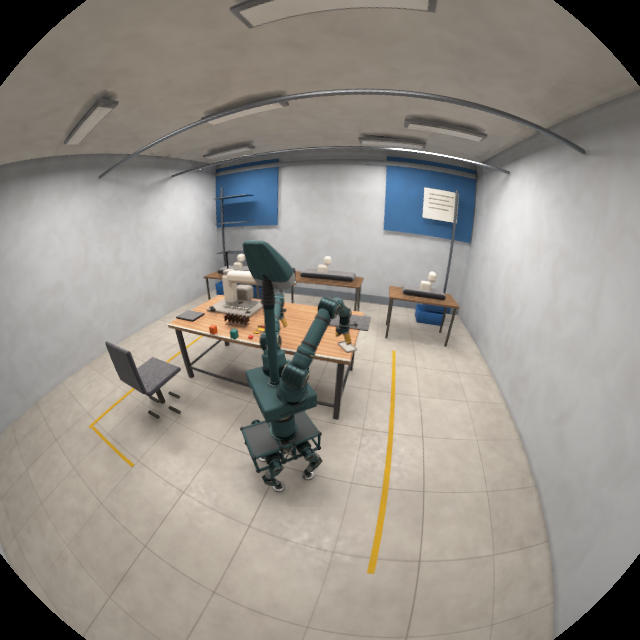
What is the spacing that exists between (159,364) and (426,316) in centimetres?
426.4

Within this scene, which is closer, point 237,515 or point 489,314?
point 237,515

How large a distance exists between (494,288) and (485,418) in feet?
6.694

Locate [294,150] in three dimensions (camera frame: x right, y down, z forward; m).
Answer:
(-0.383, -2.544, 2.944)

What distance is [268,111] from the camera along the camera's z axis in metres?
2.195

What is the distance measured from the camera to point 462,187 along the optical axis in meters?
3.603

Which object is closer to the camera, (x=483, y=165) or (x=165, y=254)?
(x=483, y=165)

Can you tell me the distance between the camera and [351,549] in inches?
41.24

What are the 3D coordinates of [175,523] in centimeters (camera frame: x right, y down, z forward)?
(-105.1, 148.0, 105.2)

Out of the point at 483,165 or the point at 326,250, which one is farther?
the point at 326,250

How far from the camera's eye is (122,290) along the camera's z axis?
317.1 centimetres

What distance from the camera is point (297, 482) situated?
1.559 m

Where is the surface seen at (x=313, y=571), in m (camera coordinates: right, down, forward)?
(-0.041, 1.579, 0.898)

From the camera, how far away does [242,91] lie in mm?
1594

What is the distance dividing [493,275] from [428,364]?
1815 millimetres

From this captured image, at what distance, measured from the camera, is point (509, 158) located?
6.914 feet

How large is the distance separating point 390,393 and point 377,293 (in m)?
2.942

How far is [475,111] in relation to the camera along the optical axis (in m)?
1.494

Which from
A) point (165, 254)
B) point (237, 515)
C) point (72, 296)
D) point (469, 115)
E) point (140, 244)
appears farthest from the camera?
point (165, 254)

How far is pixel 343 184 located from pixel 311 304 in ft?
8.566

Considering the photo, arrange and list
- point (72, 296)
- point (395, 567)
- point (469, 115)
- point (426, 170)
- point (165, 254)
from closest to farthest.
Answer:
point (395, 567)
point (469, 115)
point (72, 296)
point (426, 170)
point (165, 254)

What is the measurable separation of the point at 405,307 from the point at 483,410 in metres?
3.091

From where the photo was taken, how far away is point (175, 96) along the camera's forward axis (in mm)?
1350
